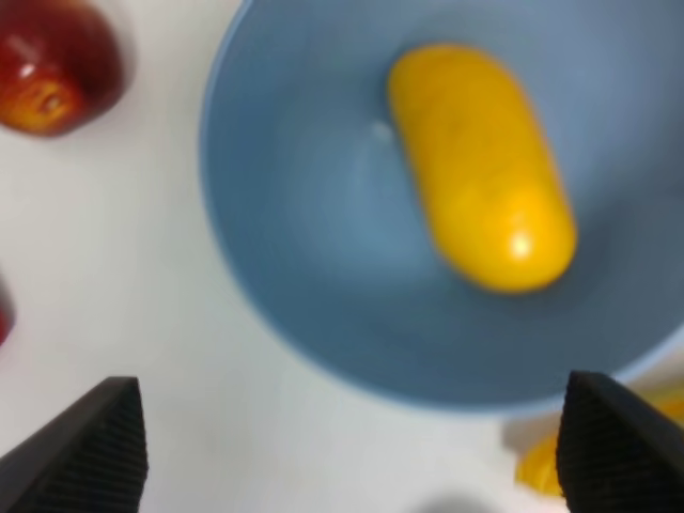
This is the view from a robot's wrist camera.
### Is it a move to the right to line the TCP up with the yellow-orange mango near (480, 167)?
yes

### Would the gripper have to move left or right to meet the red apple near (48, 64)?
left

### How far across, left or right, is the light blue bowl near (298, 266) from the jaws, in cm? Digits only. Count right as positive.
-2.1

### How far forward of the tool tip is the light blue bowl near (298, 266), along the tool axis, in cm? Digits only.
15.2

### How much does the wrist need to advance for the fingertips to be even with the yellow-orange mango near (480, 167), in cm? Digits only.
13.8

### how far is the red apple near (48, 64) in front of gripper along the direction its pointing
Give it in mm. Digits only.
233

